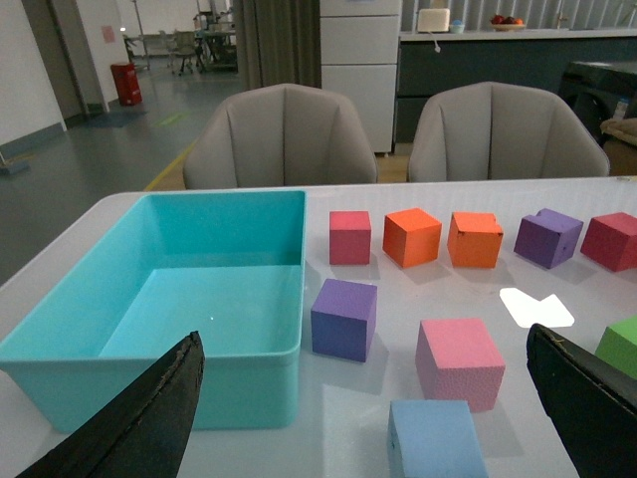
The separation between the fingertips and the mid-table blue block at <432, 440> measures 22 cm.
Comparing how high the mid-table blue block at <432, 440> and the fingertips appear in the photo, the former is lower.
